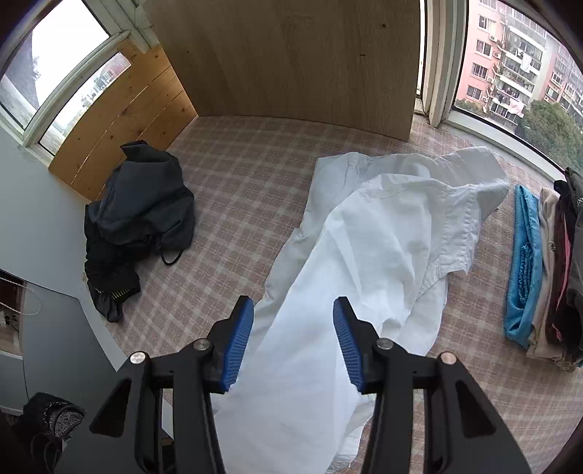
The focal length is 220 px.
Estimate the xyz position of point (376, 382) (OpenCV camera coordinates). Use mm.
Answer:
(29, 47, 62)

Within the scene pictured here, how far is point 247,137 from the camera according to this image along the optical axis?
40.5 cm

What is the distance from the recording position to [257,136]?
0.40 meters

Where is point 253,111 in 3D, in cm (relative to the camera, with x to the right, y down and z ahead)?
(-8.3, -28.0, 41.0)

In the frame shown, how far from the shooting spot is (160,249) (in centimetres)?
34.3

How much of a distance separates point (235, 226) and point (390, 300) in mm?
238

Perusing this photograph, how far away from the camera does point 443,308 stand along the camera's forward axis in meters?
0.22

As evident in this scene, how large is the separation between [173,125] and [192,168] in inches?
8.34

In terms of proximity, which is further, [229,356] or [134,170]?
[134,170]

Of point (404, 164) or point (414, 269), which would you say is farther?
point (404, 164)

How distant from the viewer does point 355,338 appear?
0.268 ft

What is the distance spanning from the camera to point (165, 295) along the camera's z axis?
32.5cm

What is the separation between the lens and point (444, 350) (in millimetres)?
201

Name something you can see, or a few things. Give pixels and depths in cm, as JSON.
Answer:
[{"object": "white shirt", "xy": [364, 233], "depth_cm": 23.1}]

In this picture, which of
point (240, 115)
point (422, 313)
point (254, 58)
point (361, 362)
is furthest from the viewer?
point (240, 115)

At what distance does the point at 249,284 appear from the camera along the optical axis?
29.4 cm

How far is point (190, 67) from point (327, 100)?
306 mm

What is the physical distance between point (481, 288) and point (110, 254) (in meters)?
0.57
